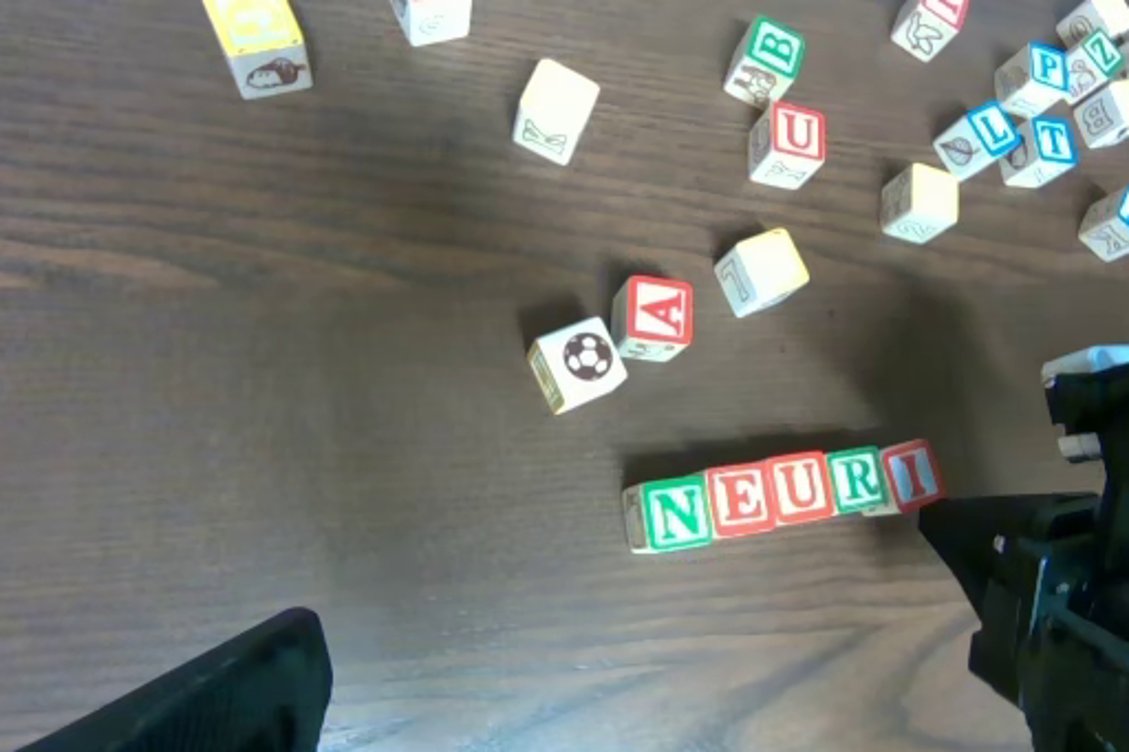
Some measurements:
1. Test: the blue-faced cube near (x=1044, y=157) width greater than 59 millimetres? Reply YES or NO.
NO
